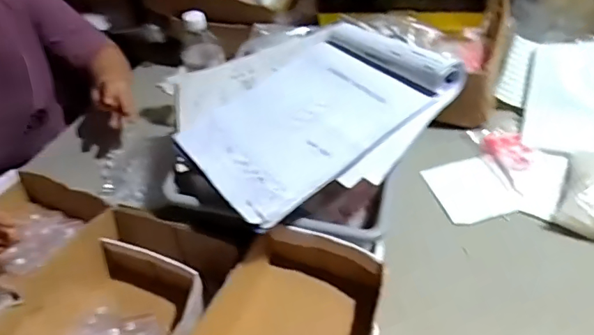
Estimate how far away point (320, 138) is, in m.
0.630
